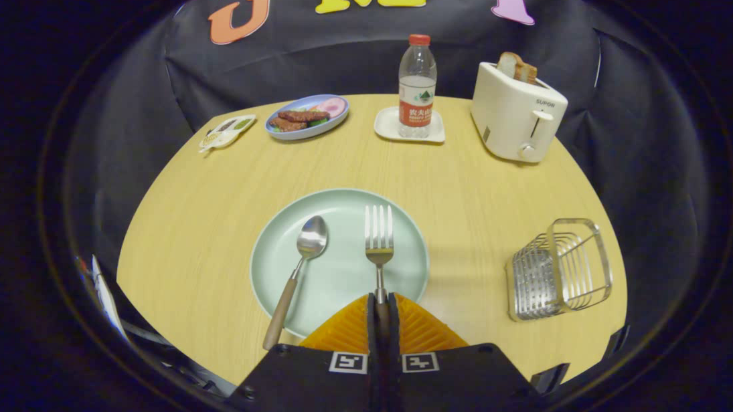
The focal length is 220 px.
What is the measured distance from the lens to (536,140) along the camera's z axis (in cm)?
26.6

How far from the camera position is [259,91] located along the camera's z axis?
2.145 ft

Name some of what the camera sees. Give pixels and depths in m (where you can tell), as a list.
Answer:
- wooden counter (473, 184): 0.310 m
- fork (379, 245)
- wire cutlery holder (560, 269)
- spoon (312, 238): 0.264 m
- pale green plate (338, 273): 0.240 m

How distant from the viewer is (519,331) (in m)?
0.16

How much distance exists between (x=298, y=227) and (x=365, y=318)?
0.654ft

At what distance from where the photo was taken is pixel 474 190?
30.3 cm

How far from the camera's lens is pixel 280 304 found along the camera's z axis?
0.19 metres

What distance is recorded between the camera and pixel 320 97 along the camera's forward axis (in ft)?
1.69

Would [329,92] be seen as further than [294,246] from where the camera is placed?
Yes

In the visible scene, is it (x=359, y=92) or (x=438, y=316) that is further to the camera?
(x=359, y=92)

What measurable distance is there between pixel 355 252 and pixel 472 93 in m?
0.72

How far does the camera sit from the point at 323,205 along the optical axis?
293 millimetres

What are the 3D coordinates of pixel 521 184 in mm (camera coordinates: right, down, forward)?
(264, -41, 299)

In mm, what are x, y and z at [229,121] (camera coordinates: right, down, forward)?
(-451, -307, 536)

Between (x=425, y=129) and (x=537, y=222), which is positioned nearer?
(x=537, y=222)

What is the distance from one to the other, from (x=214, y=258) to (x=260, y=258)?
10.5cm

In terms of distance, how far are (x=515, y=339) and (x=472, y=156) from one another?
352 millimetres

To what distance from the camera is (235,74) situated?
568 millimetres
